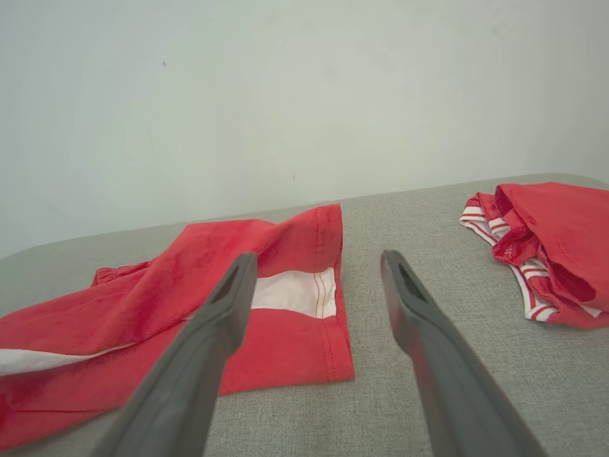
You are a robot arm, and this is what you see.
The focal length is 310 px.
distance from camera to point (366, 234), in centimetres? Maybe 36.0 cm.
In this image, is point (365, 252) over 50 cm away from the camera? nope
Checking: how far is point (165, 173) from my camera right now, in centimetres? Maybe 69.6 cm.
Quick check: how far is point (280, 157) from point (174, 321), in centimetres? That's roughly 46.9 cm.
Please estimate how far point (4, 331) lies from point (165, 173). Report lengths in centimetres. Best guess: 52.0 cm.
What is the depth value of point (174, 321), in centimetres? The camera is 23.6 cm from point (174, 321).
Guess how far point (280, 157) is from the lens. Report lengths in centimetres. The camera is 65.0 cm from point (280, 157).
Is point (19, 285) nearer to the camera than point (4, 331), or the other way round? Point (4, 331), it seems.
